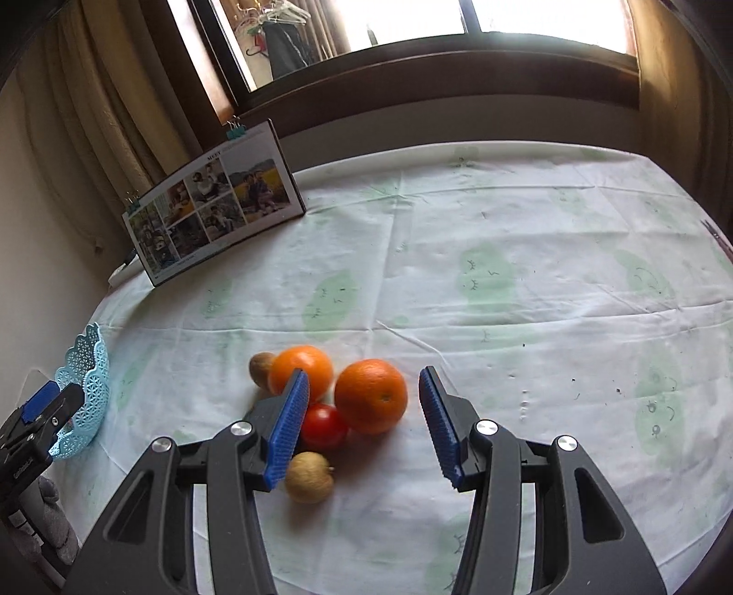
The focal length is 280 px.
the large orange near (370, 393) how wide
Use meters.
0.036 m

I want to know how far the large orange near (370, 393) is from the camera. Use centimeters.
13.0 cm

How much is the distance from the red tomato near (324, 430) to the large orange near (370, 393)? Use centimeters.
3.4 cm

